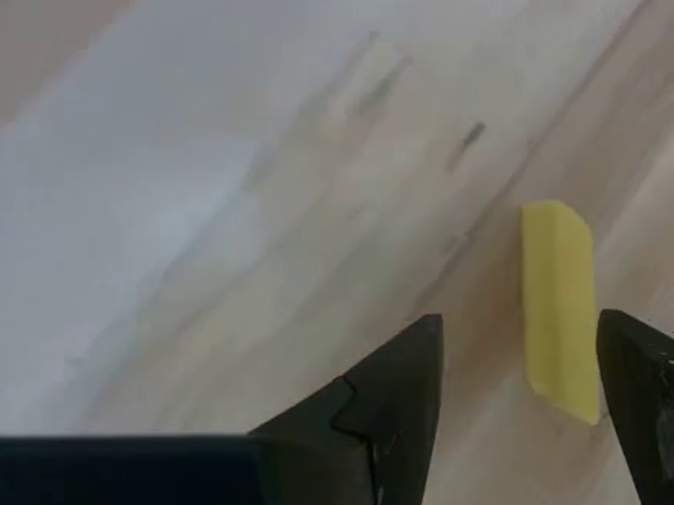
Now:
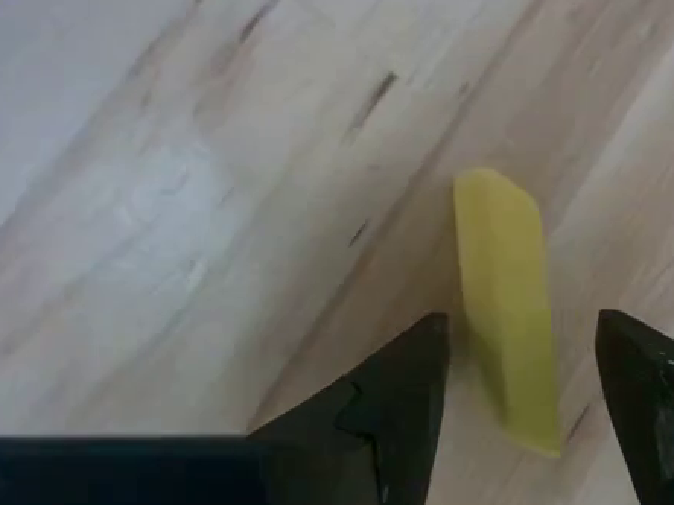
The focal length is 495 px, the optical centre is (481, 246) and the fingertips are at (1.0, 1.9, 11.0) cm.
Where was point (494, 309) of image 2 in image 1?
[552, 309]
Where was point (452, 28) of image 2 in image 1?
[526, 93]
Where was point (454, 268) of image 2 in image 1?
[519, 276]
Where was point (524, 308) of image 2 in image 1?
[576, 309]
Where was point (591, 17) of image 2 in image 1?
[629, 89]
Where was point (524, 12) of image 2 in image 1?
[580, 84]
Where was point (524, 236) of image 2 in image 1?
[576, 253]
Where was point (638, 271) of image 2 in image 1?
[661, 287]
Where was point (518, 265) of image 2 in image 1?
[573, 275]
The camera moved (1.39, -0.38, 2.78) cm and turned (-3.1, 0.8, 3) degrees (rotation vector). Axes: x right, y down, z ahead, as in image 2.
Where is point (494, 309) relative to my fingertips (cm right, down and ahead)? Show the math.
Same point in image 1: (552, 309)
Lens distortion: small
Corrected for the turn = (552, 309) rotated by (3.1, -0.8, -3) degrees = (547, 278)
Parallax in x = 547 - 494 = 53 px
Pixels from centre = 547 - 481 = 66 px
Depth = (focal length * move right - pixels from centre * move ahead) / parallax = (495 * 1.39 - 66 * 2.78) / 53 = (688.05 - 183.48) / 53 = 504.57 / 53 = 9.5 cm
Right of the camera = (x - centre x) * depth / focal length = (494 - 481) * 9.5 / 495 = 0.2 cm
Down from the camera = (y - centre y) * depth / focal length = (309 - 246) * 9.5 / 495 = 1.2 cm
Offset = (right, down, depth) - fingertips = (0.2, 1.2, 9.5) - (1.0, 1.9, 11.0) = (-0.8, -0.7, -1.5) cm
If I closed now, would that point be between the fingertips? maybe
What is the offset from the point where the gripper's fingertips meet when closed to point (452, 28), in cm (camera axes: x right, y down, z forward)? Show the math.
Same point in image 1: (526, 93)
Lens distortion: small
Corrected for the turn = (526, 93) rotated by (3.1, -0.8, -3) degrees = (511, 61)
Parallax in x = 511 - 452 = 59 px
Pixels from centre = 511 - 481 = 30 px
Depth = (focal length * move right - pixels from centre * move ahead) / parallax = (495 * 1.39 - 30 * 2.78) / 59 = (688.05 - 83.4) / 59 = 604.65 / 59 = 10.2 cm
Right of the camera = (x - centre x) * depth / focal length = (452 - 481) * 10.2 / 495 = -0.6 cm
Down from the camera = (y - centre y) * depth / focal length = (28 - 246) * 10.2 / 495 = -4.5 cm
Offset = (right, down, depth) - fingertips = (-0.6, -4.5, 10.2) - (1.0, 1.9, 11.0) = (-1.6, -6.4, -0.8) cm
If I closed now, would that point be between the fingertips? no
